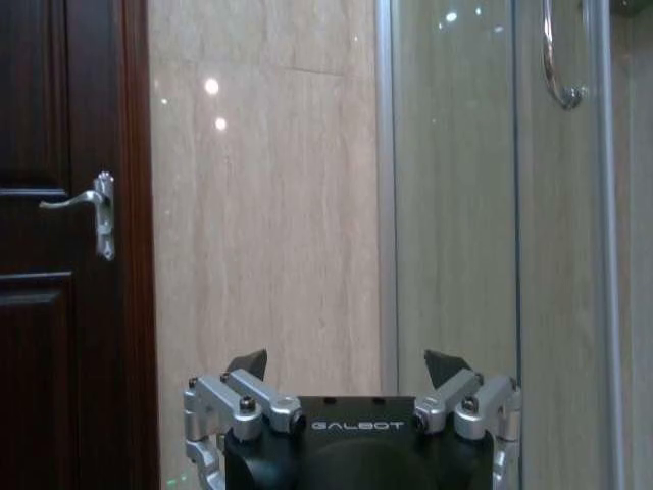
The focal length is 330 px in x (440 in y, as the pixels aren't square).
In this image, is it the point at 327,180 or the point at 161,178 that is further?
the point at 327,180

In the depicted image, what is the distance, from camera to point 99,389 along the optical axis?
0.74 meters

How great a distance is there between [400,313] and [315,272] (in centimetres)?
20.8

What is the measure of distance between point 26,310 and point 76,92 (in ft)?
1.23

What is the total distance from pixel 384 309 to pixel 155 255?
51.0cm

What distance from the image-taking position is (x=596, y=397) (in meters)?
0.36

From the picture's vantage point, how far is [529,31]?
1.425 ft

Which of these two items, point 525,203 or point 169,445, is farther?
point 169,445

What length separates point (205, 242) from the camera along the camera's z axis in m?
0.70

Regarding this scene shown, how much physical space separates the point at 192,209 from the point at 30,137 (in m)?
0.38

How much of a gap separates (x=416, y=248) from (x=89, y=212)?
730mm

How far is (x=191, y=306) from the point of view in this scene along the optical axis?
0.69m

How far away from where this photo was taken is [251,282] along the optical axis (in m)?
0.72

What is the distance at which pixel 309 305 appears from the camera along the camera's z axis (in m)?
0.76

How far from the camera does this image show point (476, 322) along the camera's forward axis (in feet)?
1.79

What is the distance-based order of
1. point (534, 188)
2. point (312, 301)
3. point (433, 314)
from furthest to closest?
point (312, 301) → point (433, 314) → point (534, 188)

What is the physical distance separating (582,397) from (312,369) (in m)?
0.51

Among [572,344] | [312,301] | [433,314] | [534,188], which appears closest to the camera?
[572,344]

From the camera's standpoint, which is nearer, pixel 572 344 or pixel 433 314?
pixel 572 344

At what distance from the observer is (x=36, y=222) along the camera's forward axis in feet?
2.34

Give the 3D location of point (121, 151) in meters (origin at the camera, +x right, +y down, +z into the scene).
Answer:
(-0.414, -0.150, 0.655)

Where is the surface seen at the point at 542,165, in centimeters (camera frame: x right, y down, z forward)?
(27.0, -8.2, 41.8)

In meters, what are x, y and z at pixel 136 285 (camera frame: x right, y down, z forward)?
(-0.385, 0.050, 0.655)
